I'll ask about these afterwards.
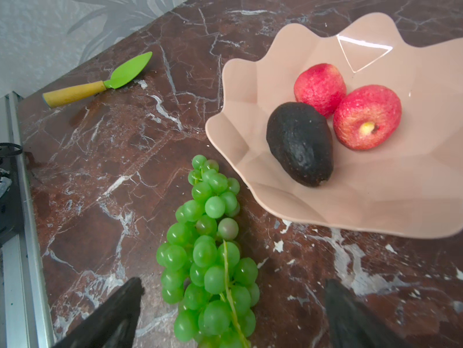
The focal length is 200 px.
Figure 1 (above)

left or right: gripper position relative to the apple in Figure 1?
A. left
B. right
A. left
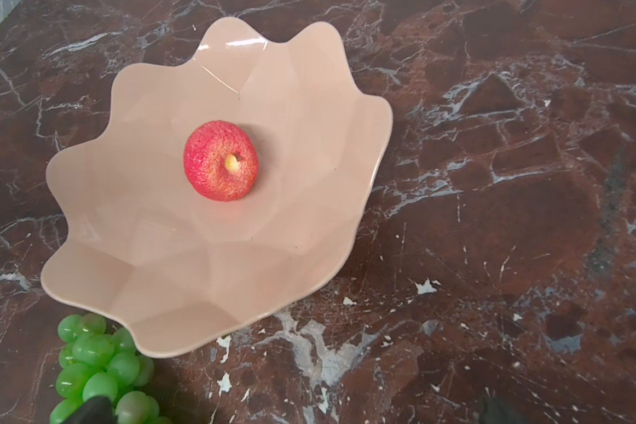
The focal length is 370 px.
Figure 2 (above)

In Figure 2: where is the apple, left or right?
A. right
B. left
B. left
